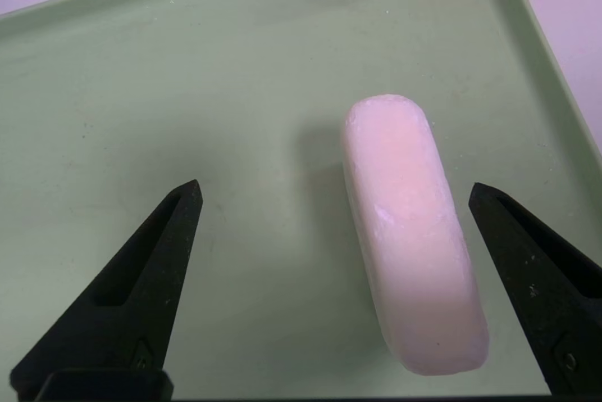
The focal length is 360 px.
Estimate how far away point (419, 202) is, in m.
0.107
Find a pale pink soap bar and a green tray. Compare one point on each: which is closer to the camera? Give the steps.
Pale pink soap bar: pixel (410, 225), depth ~ 10.6 cm
Green tray: pixel (119, 113), depth ~ 18.4 cm
Compare the depths: 10.6 < 18.4
Answer: pale pink soap bar
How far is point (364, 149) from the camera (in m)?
0.112
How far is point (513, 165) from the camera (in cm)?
16.7
